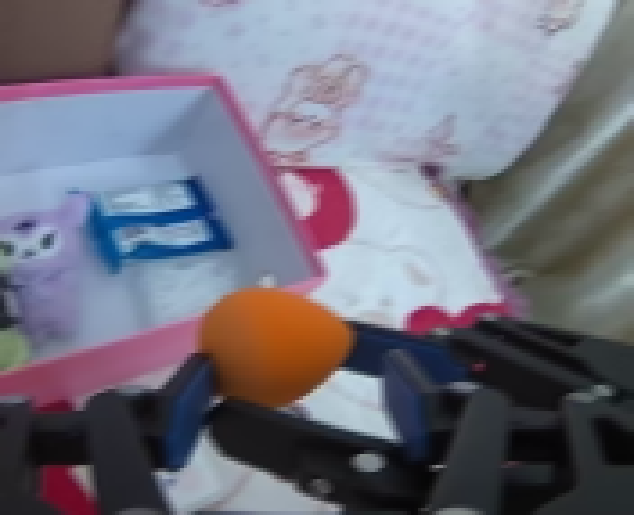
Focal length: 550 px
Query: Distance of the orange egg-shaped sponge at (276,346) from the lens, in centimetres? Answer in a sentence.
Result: The camera is 15.3 cm from the orange egg-shaped sponge at (276,346).
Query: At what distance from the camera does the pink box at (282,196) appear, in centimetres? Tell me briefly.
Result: 42.3 cm.
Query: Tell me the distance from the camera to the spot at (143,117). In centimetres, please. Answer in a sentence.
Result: It's 44.9 cm away.
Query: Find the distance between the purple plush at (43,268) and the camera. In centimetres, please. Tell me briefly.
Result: 35.7 cm from the camera.
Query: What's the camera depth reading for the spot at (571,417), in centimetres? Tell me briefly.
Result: 8.9 cm, roughly.
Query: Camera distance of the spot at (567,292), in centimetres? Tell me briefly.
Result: About 88.4 cm.
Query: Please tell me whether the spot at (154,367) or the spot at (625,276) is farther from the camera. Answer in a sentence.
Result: The spot at (625,276) sits farther back.
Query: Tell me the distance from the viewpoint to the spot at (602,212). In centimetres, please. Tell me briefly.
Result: Estimated at 88.6 cm.
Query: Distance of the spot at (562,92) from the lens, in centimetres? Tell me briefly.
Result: Roughly 72.9 cm.
